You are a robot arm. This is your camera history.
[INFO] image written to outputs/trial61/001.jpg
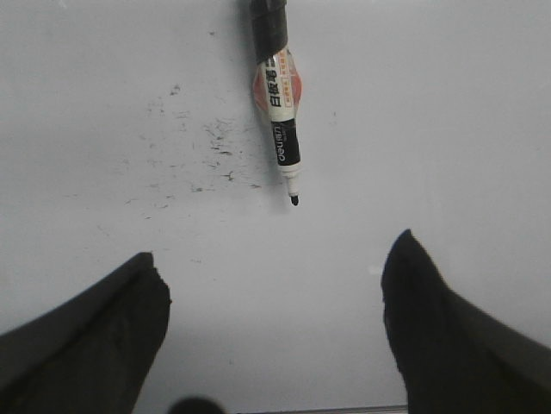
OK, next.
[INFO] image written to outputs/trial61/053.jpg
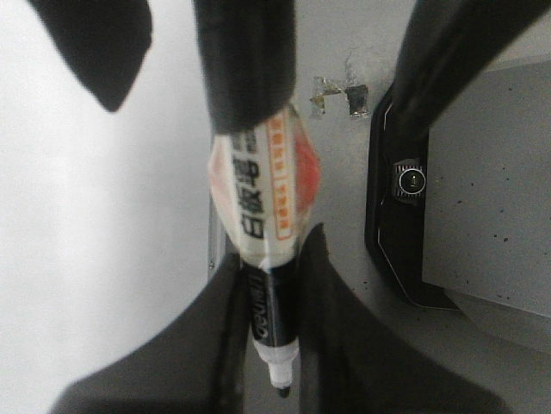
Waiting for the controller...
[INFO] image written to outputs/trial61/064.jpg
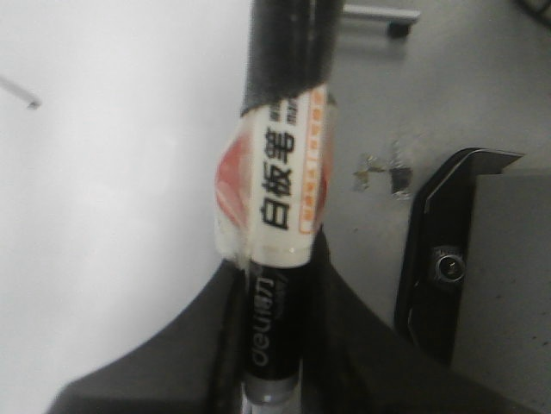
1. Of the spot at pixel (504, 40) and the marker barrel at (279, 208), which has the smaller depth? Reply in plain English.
Looks like the marker barrel at (279, 208).
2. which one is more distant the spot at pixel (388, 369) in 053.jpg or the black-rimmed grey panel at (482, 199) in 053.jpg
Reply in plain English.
My answer is the black-rimmed grey panel at (482, 199) in 053.jpg.
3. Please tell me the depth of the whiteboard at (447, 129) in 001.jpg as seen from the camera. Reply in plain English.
Around 0.277 meters.
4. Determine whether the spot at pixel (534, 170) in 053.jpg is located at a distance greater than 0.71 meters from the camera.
No
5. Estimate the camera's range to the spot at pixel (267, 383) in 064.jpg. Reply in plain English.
The depth is 0.109 meters.
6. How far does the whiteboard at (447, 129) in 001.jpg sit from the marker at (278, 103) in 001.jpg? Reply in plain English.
Approximately 0.117 meters.
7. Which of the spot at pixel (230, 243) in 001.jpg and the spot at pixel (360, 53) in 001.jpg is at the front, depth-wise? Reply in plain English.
Looks like the spot at pixel (360, 53) in 001.jpg.
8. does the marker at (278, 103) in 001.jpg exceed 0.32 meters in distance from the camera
No
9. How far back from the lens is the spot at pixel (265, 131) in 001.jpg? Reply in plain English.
The camera is 0.273 meters from the spot at pixel (265, 131) in 001.jpg.
